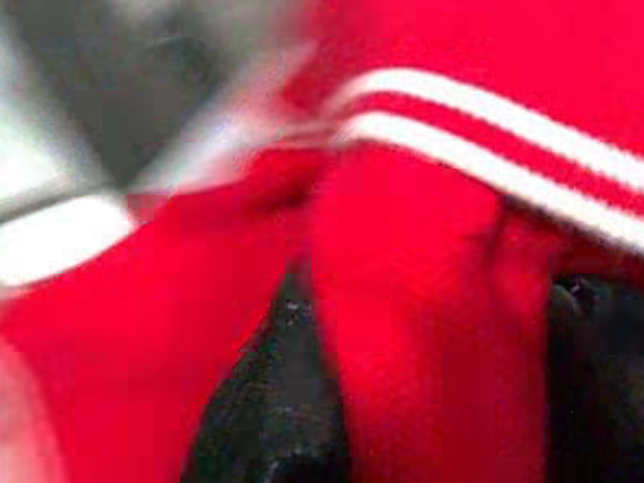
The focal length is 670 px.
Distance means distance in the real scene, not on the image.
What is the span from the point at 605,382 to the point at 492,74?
0.032 metres

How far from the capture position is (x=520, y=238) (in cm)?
6.7

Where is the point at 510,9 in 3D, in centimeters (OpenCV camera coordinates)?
(2.0, -2.5, 6.8)

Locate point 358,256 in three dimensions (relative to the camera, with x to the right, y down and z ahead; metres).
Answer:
(0.004, 0.001, 0.066)

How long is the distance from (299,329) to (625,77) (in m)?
0.041

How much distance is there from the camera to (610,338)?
0.062 meters

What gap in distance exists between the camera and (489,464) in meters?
0.063

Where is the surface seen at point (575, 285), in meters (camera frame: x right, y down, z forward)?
(0.027, 0.005, 0.070)

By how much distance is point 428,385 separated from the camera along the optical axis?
0.199ft

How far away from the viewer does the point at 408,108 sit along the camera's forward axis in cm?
6.9

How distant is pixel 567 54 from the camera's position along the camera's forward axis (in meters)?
0.064

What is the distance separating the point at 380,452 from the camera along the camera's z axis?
0.060 m

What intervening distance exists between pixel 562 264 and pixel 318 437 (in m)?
0.032

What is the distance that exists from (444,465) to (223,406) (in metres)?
0.021

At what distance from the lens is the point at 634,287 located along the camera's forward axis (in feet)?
0.231

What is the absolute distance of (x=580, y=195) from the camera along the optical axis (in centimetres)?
6.2

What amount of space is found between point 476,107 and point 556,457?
0.037 meters
